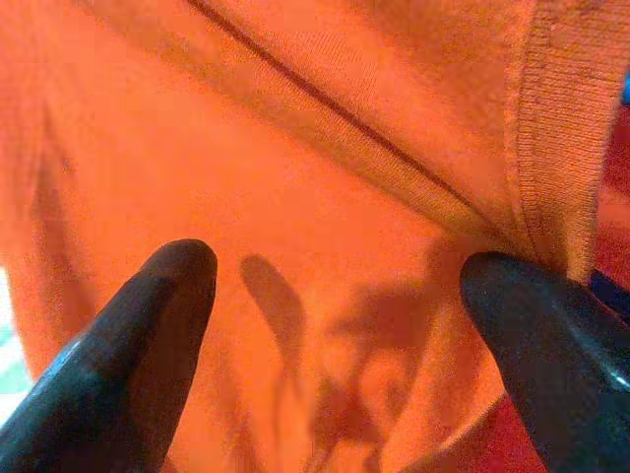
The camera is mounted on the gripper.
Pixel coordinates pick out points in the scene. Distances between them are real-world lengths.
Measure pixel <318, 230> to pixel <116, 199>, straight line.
Looks like 2.8 inches.
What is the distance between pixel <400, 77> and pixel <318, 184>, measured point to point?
approx 1.7 inches
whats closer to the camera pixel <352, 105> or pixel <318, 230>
Pixel <352, 105> sits closer.
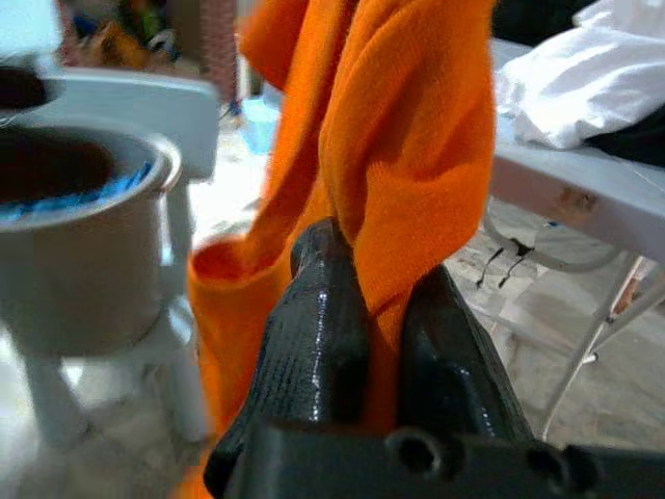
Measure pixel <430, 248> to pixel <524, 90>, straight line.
Looks like 21.1 inches.
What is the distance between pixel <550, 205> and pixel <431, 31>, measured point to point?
approx 15.5 inches
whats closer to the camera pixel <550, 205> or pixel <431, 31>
Pixel <431, 31> sits closer.
